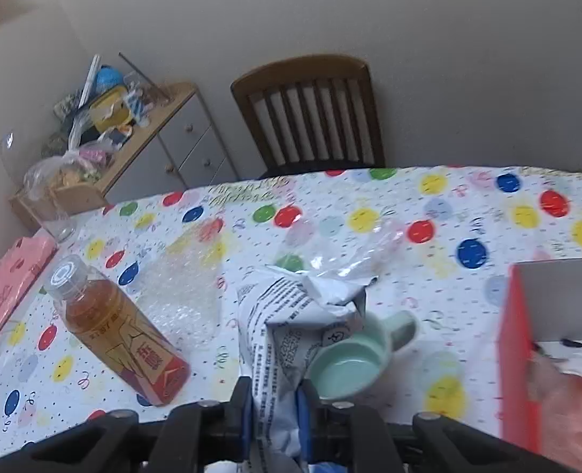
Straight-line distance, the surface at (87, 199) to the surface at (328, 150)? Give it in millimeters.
approximately 776 millimeters
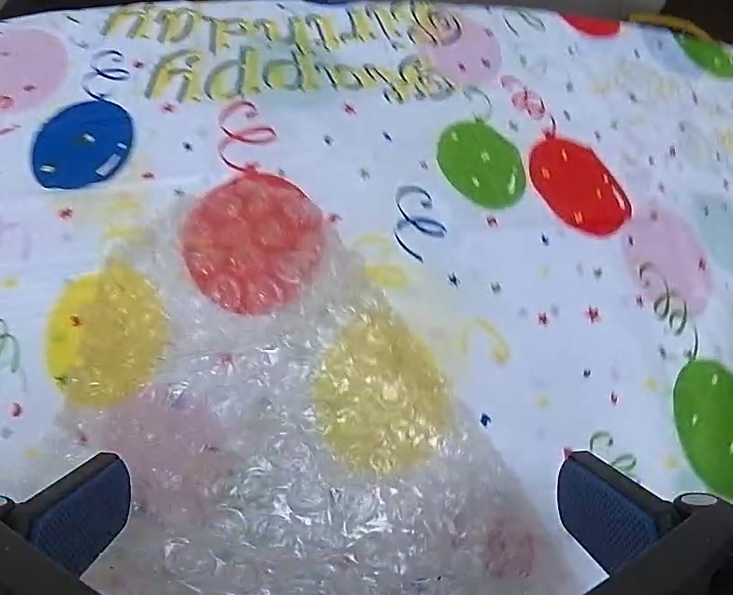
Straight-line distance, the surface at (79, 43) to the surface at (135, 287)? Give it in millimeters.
approximately 122 millimeters
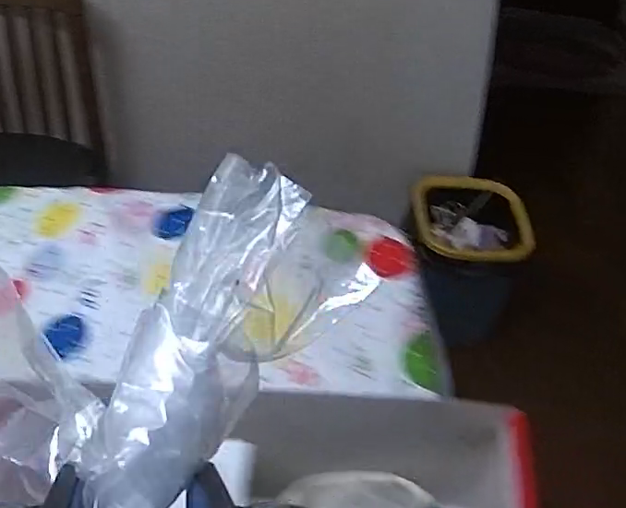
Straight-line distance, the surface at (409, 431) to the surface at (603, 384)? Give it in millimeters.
approximately 1250 millimeters
